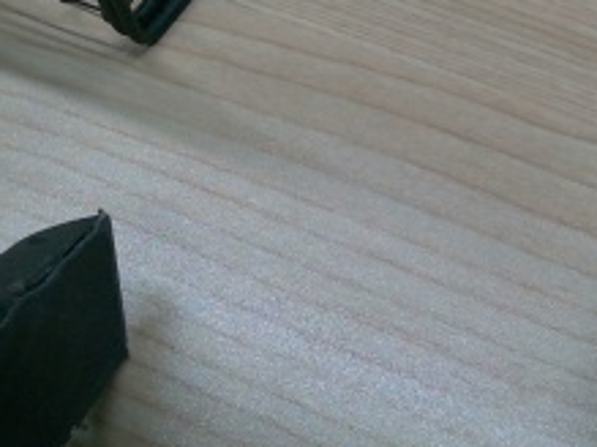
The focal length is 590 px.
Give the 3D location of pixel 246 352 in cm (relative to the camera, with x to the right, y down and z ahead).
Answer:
(-0.8, 2.1, 9.8)

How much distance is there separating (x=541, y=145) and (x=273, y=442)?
71 mm

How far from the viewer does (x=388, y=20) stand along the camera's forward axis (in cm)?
12.4

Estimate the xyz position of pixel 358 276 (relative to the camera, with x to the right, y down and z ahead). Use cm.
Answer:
(1.0, 0.9, 10.1)

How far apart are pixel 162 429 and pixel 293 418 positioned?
2.0 centimetres

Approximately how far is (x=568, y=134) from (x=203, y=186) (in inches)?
2.75

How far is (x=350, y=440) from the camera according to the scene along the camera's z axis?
91 mm

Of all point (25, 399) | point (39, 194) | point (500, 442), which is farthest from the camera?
point (39, 194)

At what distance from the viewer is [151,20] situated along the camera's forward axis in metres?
0.126

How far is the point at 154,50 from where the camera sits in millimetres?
126

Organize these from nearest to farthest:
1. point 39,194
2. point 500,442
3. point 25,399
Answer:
point 25,399
point 500,442
point 39,194

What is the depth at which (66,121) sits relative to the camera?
12.0 centimetres

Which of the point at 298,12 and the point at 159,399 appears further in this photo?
the point at 298,12

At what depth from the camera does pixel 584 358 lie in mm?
92

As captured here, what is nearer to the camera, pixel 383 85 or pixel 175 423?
pixel 175 423

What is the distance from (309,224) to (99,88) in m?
0.053

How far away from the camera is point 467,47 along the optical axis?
0.391ft

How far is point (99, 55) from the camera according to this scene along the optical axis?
126 mm

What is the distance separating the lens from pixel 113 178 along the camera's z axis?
0.373ft

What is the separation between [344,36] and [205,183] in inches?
1.70

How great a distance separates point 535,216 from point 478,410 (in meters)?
0.036

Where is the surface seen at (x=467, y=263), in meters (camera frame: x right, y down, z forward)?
(0.029, 0.007, 0.100)
